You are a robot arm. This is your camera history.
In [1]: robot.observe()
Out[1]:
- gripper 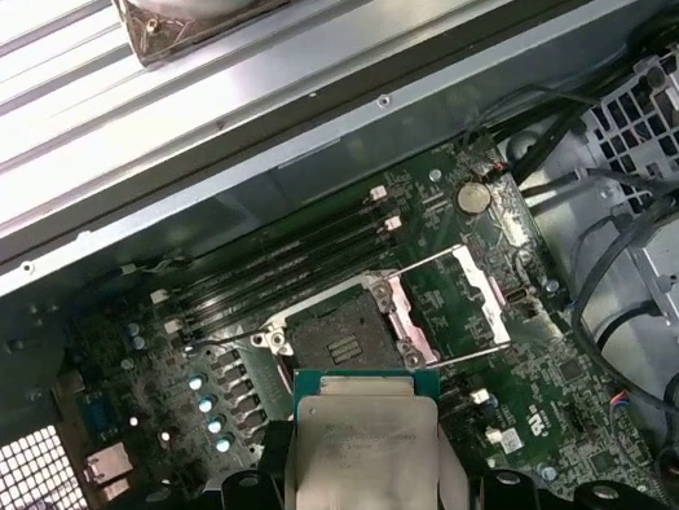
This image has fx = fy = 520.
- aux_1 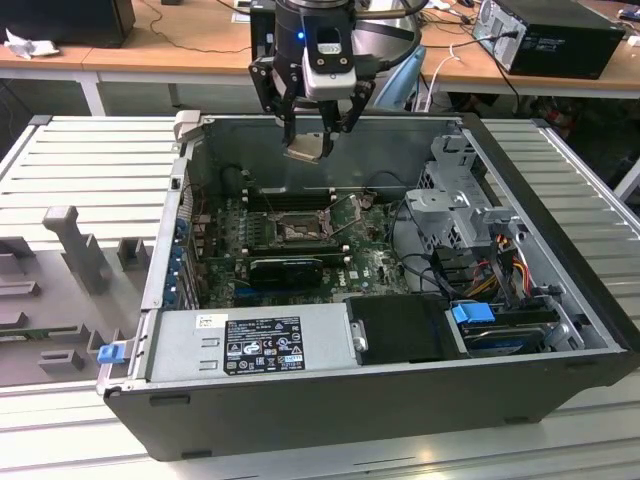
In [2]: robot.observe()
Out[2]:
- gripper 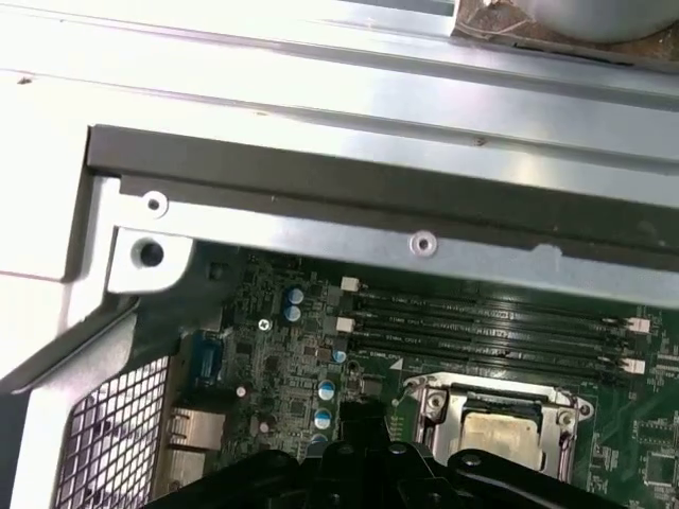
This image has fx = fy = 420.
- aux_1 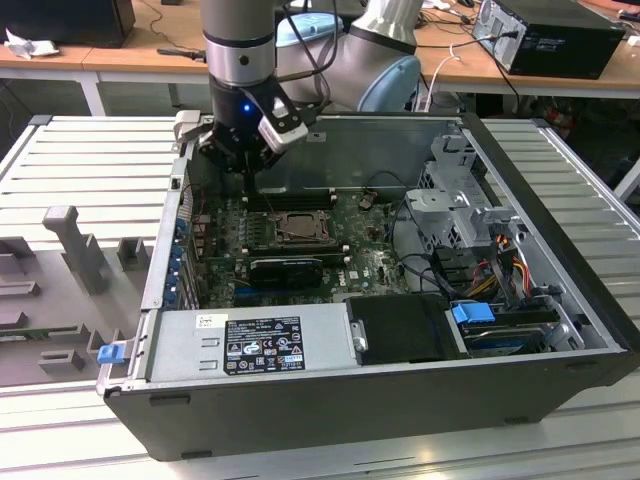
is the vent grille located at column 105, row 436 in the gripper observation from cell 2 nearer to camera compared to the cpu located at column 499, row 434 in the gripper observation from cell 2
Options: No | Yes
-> Yes
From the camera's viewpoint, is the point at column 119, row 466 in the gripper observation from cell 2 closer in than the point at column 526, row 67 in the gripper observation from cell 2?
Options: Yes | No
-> Yes
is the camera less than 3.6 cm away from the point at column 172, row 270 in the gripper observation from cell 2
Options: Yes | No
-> No
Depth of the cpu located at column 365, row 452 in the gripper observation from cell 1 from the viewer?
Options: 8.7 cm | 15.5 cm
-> 15.5 cm
